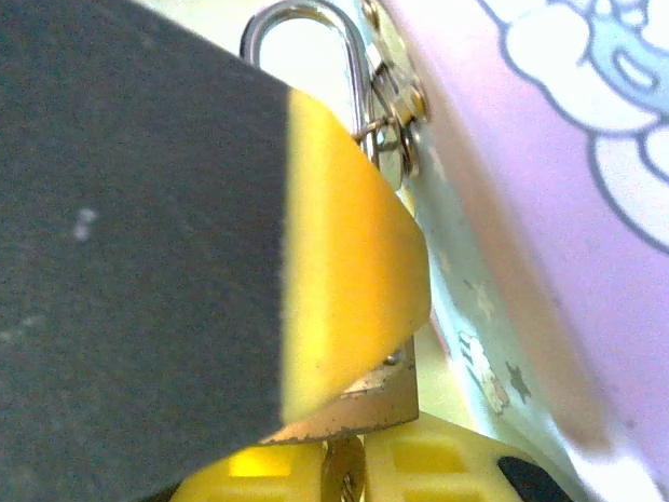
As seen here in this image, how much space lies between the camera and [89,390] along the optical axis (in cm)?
3.4

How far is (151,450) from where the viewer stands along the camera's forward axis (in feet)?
0.11

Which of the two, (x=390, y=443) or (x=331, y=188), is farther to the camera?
(x=390, y=443)

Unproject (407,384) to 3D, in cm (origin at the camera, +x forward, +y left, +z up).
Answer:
(7.3, -1.3, -2.3)

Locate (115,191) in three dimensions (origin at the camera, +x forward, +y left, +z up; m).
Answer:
(0.037, 0.019, 0.005)

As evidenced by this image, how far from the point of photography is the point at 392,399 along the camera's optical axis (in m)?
0.07

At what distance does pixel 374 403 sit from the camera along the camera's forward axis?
69 millimetres

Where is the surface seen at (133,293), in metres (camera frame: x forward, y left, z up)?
(0.036, 0.017, -0.004)

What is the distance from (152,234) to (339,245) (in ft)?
0.06

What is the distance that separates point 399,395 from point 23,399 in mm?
54

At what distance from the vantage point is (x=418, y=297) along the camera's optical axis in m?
0.06

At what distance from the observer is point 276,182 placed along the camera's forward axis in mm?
42

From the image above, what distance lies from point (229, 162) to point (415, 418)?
0.06 m

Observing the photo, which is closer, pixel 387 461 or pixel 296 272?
pixel 296 272

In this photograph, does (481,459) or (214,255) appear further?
(481,459)

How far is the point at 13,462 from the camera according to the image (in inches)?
1.25

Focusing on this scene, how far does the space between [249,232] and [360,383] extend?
0.04 meters

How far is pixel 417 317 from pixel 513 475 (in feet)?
0.08

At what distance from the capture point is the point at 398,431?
7.2cm

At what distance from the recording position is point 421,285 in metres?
0.07

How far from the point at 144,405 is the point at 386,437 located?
47 millimetres
